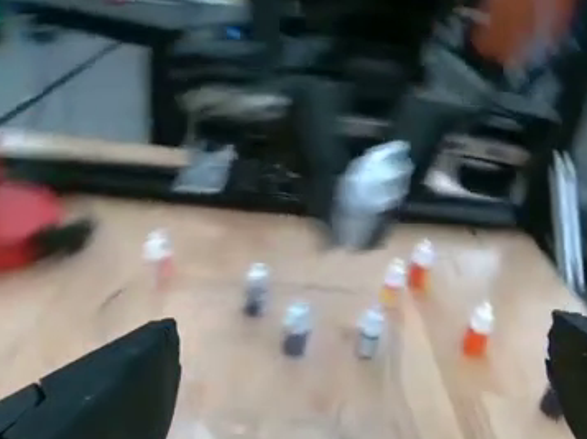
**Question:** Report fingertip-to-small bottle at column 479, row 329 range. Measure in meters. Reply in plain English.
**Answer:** 0.373 m.

